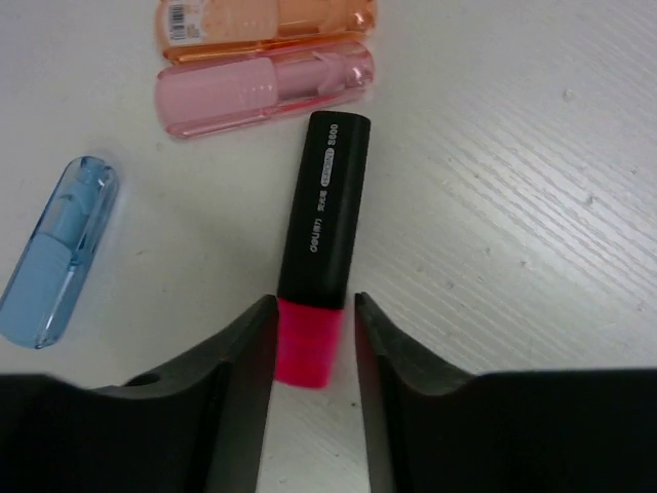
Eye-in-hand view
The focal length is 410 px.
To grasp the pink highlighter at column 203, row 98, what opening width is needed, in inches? Approximately 0.9 in
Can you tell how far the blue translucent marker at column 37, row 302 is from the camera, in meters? Approximately 0.167 m
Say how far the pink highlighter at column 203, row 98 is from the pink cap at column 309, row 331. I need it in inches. Approximately 3.8 in
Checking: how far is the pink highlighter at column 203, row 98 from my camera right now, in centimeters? Approximately 15.4 cm
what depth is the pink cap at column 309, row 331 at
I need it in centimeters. Approximately 15.1 cm
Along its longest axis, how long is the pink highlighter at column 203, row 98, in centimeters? Approximately 8.4 cm
